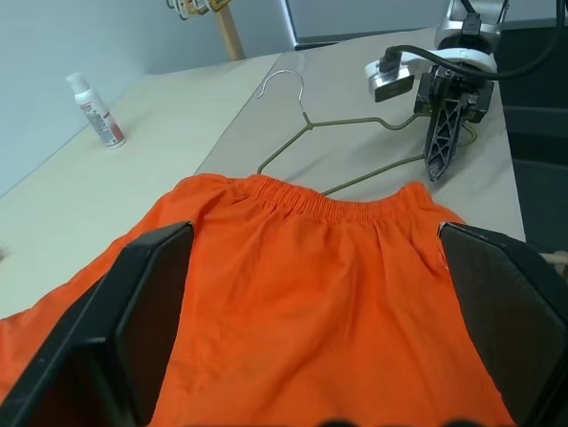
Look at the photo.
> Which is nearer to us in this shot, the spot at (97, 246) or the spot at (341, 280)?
The spot at (341, 280) is the nearer one.
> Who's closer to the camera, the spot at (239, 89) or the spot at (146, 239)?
The nearer one is the spot at (146, 239).
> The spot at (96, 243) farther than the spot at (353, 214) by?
Estimated 0.120 m.
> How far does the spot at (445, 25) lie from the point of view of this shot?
Depth: 0.368 m.
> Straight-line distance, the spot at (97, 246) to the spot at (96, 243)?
Approximately 0.008 m.
